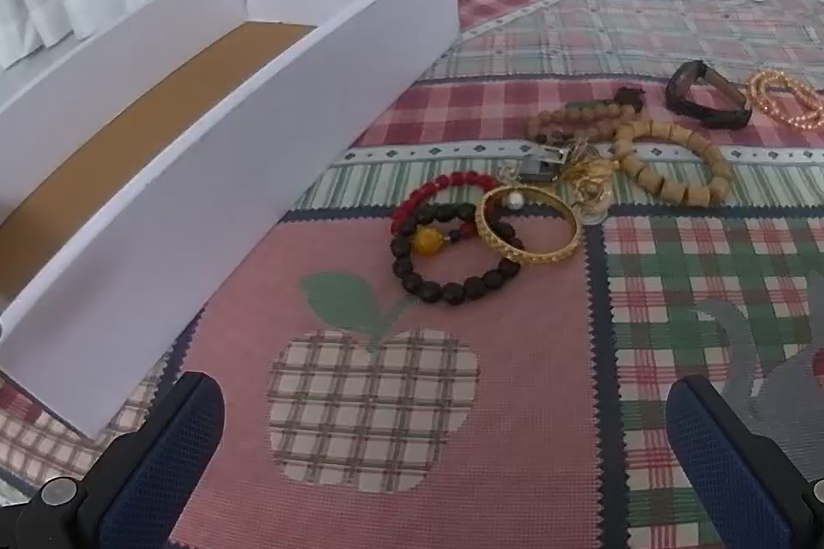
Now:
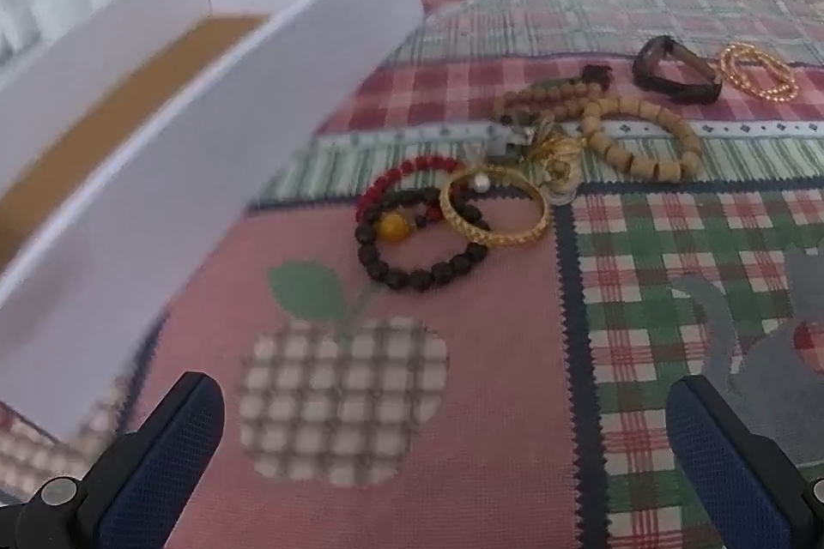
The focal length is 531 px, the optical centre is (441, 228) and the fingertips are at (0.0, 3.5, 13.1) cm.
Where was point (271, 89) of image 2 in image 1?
[313, 99]
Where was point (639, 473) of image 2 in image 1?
[660, 489]
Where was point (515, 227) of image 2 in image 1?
[547, 246]
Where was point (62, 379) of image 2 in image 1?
[90, 375]
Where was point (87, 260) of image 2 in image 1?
[122, 258]
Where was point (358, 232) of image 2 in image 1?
[393, 245]
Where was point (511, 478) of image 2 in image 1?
[535, 490]
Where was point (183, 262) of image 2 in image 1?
[217, 266]
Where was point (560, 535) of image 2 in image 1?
[580, 547]
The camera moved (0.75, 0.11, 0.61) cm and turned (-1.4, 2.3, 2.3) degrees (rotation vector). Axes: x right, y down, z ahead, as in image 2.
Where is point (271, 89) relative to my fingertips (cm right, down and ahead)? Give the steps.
Same point in image 1: (313, 99)
Lens distortion: too large to triangulate
Depth ≈ 33.7 cm
Right of the camera ≈ -11.5 cm
Down from the camera ≈ -9.4 cm
From the fingertips = (right, down, depth) - fingertips = (-11.5, -9.4, 33.7) - (0.0, 3.5, 13.1) = (-11.5, -12.9, 20.6) cm
Between the fingers? no
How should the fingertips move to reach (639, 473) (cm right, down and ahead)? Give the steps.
Same point in image 1: (660, 489)
Lens distortion: too large to triangulate
Depth ≈ 20.2 cm
Right of the camera ≈ 8.6 cm
Down from the camera ≈ 10.7 cm
From the fingertips = (right, down, depth) - fingertips = (8.6, 10.7, 20.2) - (0.0, 3.5, 13.1) = (8.6, 7.2, 7.1) cm
Between the fingers? no
